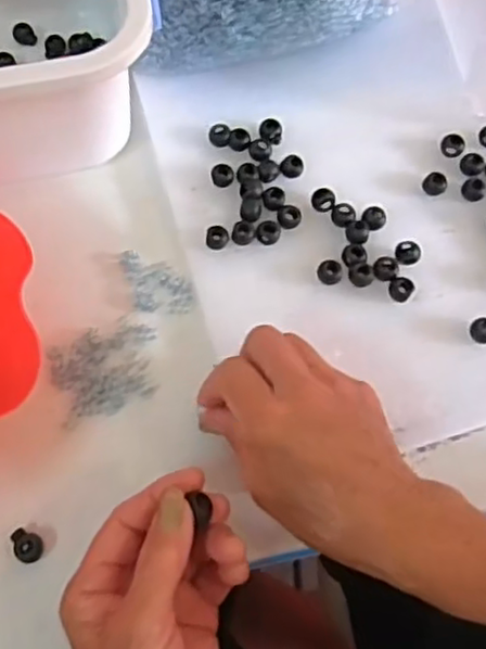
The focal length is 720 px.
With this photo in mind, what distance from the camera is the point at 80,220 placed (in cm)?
47.5

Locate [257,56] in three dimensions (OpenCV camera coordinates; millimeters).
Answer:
(10, -193, 506)

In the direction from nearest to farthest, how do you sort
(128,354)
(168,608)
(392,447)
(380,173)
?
1. (168,608)
2. (392,447)
3. (128,354)
4. (380,173)

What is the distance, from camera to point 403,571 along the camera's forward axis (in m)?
0.34

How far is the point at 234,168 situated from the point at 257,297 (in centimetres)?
9.0

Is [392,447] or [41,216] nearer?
[392,447]

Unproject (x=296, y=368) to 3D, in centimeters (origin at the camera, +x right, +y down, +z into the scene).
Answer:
(2.6, 2.2, 37.0)

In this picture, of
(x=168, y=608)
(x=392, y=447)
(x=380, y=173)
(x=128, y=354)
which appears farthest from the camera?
(x=380, y=173)

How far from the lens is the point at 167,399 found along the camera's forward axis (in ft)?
1.41

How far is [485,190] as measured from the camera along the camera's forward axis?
0.48 metres

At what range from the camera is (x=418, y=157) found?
0.49 metres

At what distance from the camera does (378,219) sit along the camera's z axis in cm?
46.5

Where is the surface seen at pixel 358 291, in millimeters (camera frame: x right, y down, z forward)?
(71, -22, 453)

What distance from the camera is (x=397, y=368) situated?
17.26 inches

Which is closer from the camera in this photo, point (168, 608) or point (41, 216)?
point (168, 608)

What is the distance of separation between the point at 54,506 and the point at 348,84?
352 millimetres

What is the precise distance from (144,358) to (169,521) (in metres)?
0.12

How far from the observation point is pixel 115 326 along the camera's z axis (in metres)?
0.44

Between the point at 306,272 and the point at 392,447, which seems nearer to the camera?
the point at 392,447

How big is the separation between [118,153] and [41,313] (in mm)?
128

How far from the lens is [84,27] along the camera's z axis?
52.7cm

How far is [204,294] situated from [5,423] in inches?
5.62

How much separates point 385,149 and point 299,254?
4.14 inches
